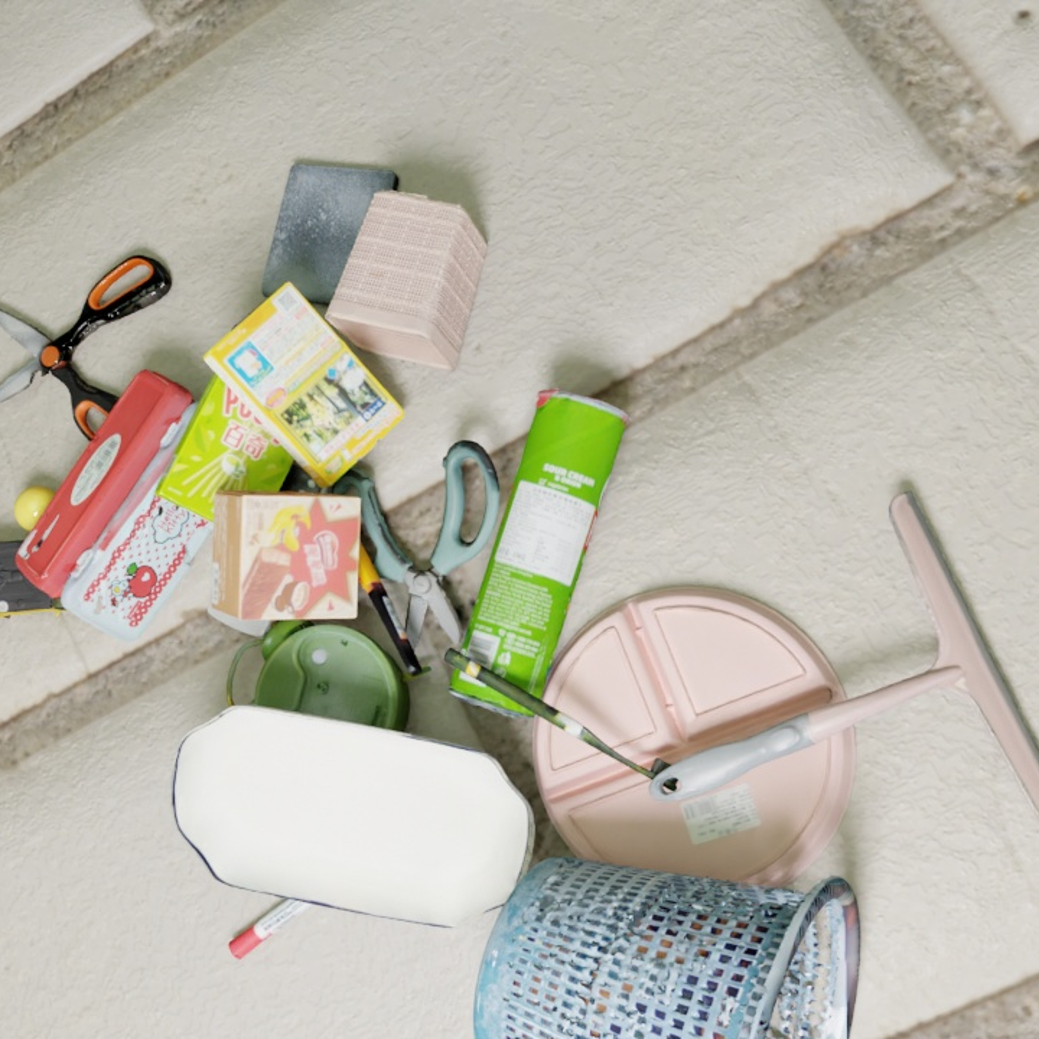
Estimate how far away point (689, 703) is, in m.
0.926
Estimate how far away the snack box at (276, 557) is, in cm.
100.6
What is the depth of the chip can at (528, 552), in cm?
97.4
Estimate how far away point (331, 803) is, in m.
0.945
